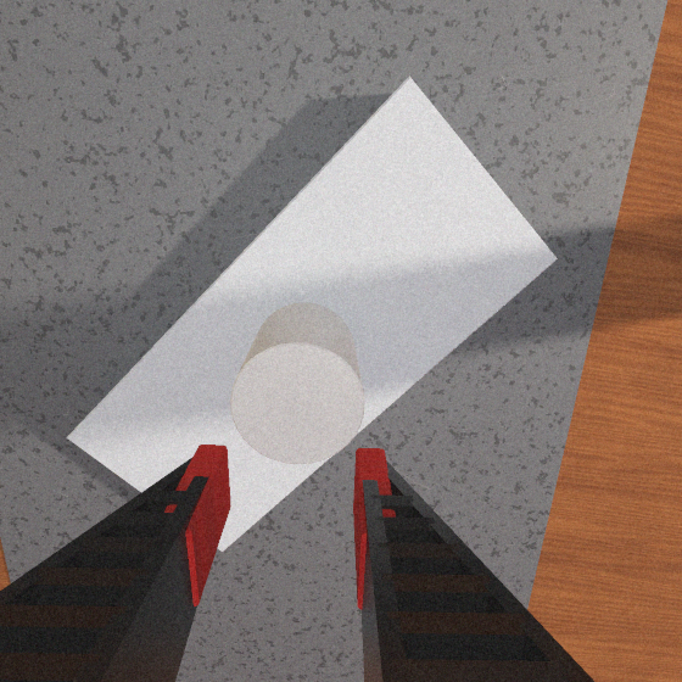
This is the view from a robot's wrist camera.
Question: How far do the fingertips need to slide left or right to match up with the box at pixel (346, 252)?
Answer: Right: 1.5 centimetres

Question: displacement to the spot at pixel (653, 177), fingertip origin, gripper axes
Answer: Right: 15.9 centimetres, then up: 7.2 centimetres, then forward: 12.8 centimetres

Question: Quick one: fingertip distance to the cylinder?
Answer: About 3.5 centimetres

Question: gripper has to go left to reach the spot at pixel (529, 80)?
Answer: No

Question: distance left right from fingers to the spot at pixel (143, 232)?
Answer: Left: 7.9 centimetres

